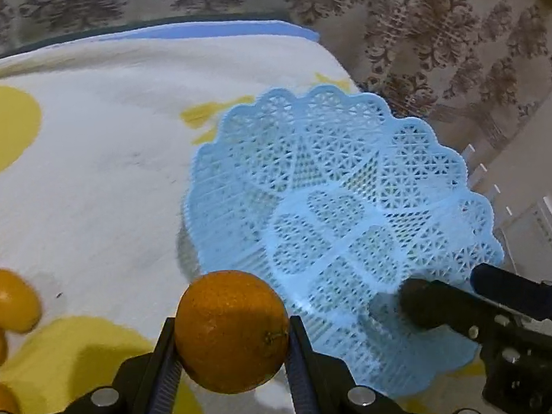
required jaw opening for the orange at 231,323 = 0.034 metres
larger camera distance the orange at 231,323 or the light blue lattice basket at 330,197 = the light blue lattice basket
